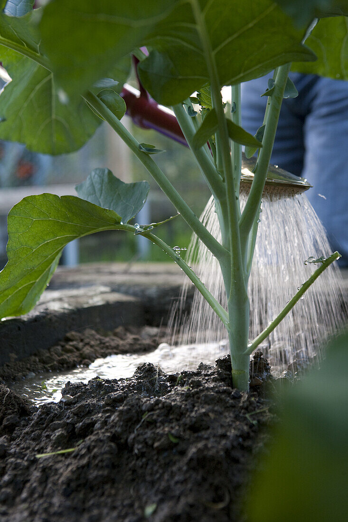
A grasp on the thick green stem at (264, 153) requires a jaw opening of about 0.5 in.
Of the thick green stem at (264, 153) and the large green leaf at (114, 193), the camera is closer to the thick green stem.
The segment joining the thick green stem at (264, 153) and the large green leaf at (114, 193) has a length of 9.8 in.
